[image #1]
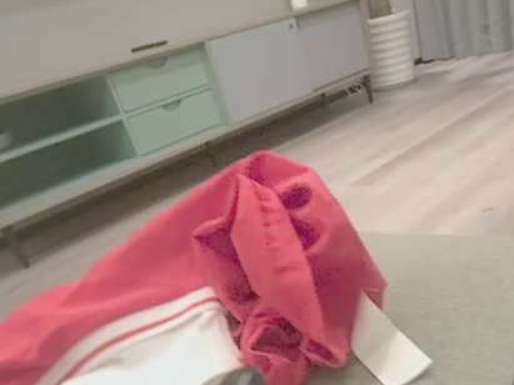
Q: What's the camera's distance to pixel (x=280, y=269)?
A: ~0.30 m
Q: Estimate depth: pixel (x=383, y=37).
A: ~3.49 m
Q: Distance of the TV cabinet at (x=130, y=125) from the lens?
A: ~2.40 m
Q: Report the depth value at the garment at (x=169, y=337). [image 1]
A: ~0.35 m
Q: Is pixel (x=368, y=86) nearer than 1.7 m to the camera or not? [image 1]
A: no
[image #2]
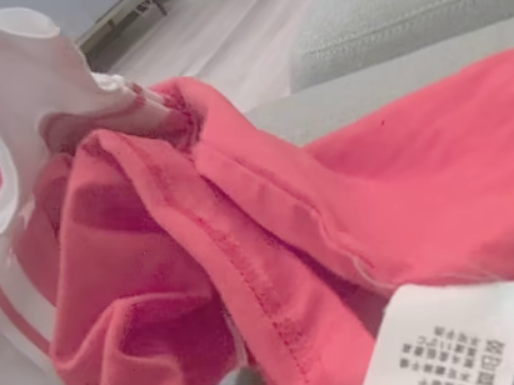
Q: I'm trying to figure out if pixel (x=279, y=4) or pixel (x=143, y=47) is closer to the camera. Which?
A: pixel (x=279, y=4)
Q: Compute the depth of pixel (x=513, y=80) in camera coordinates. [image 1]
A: ~2.96 m
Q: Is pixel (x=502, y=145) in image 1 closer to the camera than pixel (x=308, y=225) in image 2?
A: no
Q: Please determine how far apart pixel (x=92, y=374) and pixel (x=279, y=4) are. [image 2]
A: ~2.25 m
